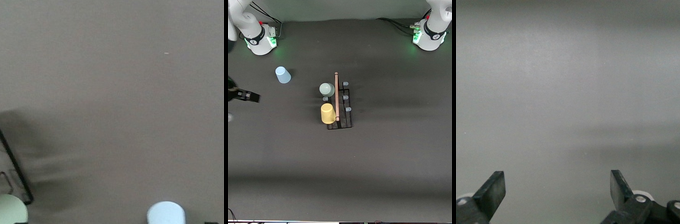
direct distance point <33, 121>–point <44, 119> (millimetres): 22
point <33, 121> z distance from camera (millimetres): 554
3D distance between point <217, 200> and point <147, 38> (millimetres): 356
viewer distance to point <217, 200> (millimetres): 589
